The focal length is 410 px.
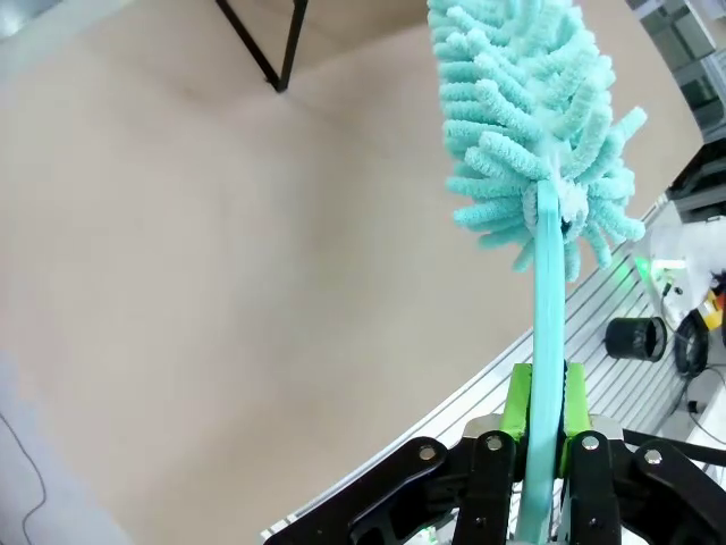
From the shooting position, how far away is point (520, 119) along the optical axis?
0.14 meters

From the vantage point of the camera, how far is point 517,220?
16.0 cm
